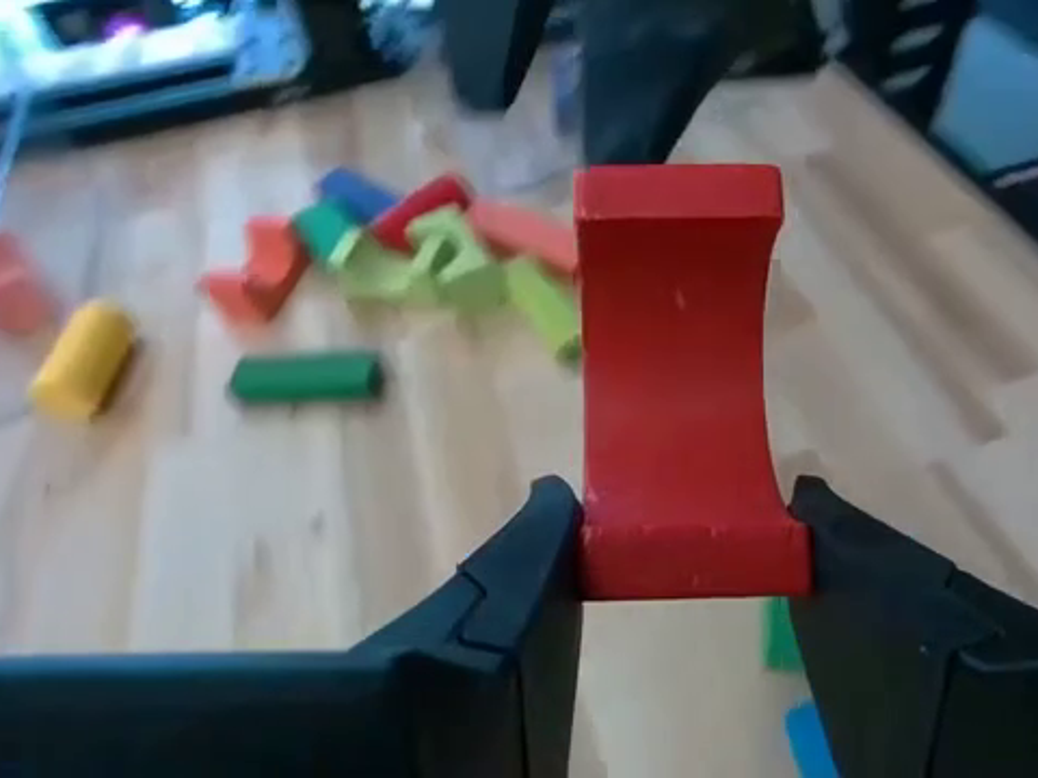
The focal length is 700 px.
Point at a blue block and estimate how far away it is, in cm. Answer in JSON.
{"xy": [344, 186], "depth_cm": 45.4}
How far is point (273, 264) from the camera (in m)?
0.412
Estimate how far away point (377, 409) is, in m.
0.359
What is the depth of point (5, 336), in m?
0.408
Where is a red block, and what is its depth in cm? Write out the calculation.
Pixel: (690, 532)
Edge pixels: (688, 168), (695, 595)
Apparent span = √((695 − 688)² + (595 − 168)²) = 427 px
True span ≈ 5.9 cm
Distance from the camera = focal length × true span / apparent span = 700 × 5.9 / 427 = 9.7 cm
